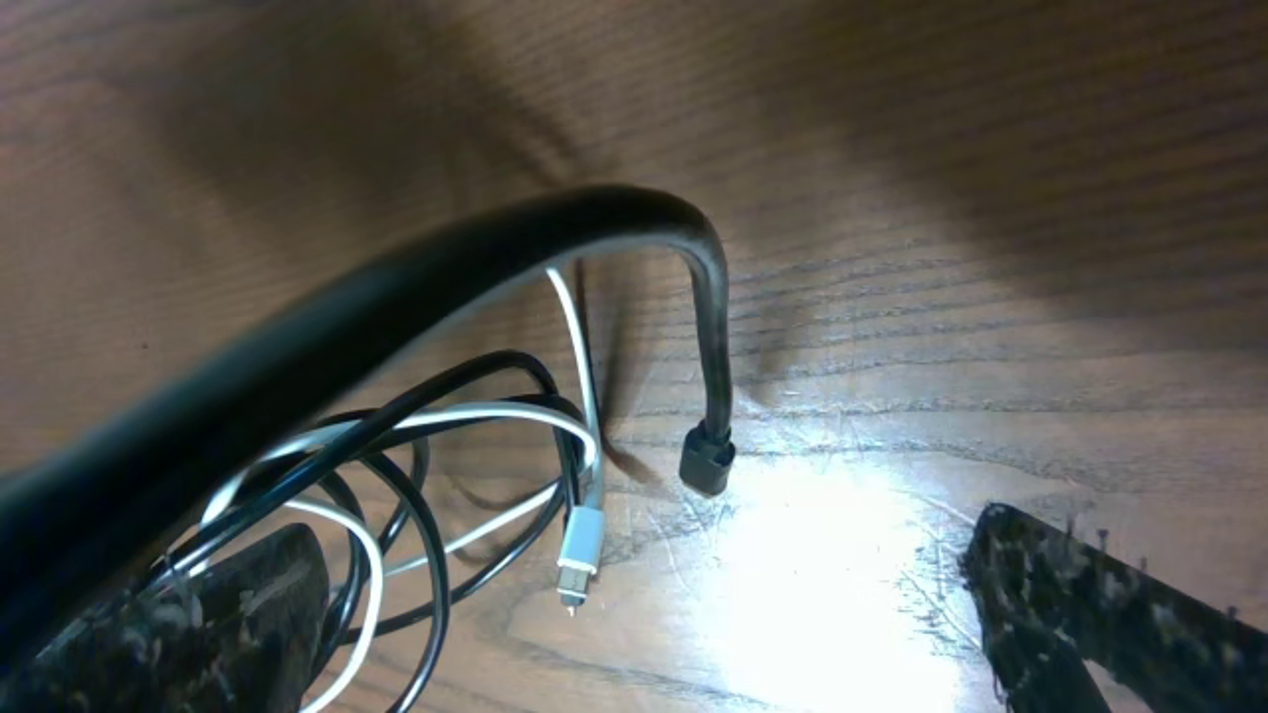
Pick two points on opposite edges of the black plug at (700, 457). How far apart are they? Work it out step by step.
Physical size ≈ 1.3 cm
Edges: (683, 452), (730, 466)
Size in the image = √((730 - 683)² + (466 - 452)²) = 49 px
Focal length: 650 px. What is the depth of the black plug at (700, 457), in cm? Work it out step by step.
Depth = focal length · physical size / size in the image = 650 · 1.3 / 49 = 17.2 cm
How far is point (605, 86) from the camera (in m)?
0.17
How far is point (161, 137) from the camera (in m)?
0.25
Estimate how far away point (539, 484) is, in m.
0.20
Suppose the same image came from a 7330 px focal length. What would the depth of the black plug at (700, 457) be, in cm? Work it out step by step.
Depth = focal length · physical size / size in the image = 7330 · 1.3 / 49 = 194.5 cm
